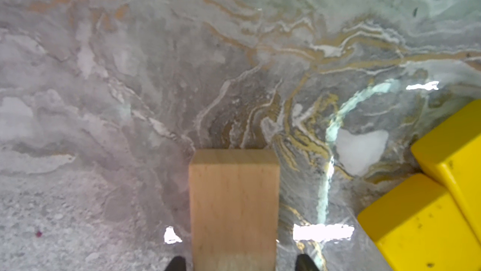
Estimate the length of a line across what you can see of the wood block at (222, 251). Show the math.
True size ≈ 2.9 cm
Opposite edges: (192, 251), (276, 251)
Size in the image = 276 - 192 = 84 px
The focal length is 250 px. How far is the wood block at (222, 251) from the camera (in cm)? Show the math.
Distance from the camera = focal length * true size / size in the image = 250 * 2.9 / 84 = 8.6 cm
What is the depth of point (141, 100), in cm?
8.9
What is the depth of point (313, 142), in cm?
9.5
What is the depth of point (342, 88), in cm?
9.0
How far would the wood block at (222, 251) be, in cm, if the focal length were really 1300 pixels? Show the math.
Distance from the camera = focal length * true size / size in the image = 1300 * 2.9 / 84 = 44.9 cm
